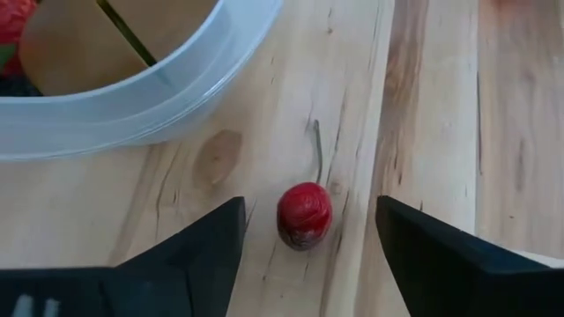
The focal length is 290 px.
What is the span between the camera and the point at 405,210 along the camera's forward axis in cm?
9.0

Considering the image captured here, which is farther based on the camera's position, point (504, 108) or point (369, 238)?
point (504, 108)

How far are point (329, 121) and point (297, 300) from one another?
0.074 meters

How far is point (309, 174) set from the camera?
0.120 m

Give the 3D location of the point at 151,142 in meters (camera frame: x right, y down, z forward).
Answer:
(-0.057, -0.008, 0.120)

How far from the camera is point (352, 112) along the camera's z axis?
130 millimetres

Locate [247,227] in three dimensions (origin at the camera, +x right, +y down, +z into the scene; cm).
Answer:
(-1.6, 2.6, 11.2)

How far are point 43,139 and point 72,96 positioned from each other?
0.016 m

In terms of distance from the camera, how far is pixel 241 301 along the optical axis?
4.09 inches

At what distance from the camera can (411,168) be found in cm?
12.3

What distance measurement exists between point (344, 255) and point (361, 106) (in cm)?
6.6

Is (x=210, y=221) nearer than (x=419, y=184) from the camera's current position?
Yes

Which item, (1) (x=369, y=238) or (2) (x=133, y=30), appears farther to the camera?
(1) (x=369, y=238)

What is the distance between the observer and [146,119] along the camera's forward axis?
8.0 centimetres

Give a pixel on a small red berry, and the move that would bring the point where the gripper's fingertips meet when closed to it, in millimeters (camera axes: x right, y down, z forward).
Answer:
(305, 216), offset (-4, 0, -12)

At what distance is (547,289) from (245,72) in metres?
0.125

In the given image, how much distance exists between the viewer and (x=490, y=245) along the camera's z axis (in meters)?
0.067

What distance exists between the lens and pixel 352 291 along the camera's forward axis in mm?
106
